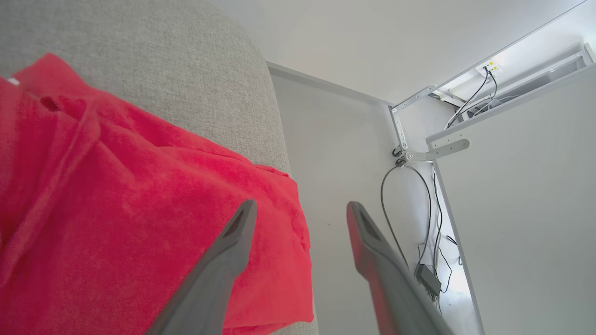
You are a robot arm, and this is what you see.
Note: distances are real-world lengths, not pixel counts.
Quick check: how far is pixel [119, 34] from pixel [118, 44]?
The distance is about 1.3 centimeters.
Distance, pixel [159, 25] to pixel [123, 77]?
I'd say 7.9 centimeters.
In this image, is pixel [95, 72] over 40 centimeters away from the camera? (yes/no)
no
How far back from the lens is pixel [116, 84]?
Pixel [116, 84] sits about 17.8 centimeters away.
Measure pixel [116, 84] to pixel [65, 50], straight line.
Straight line: 3.9 centimeters.
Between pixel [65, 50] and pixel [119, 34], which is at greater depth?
I think pixel [119, 34].
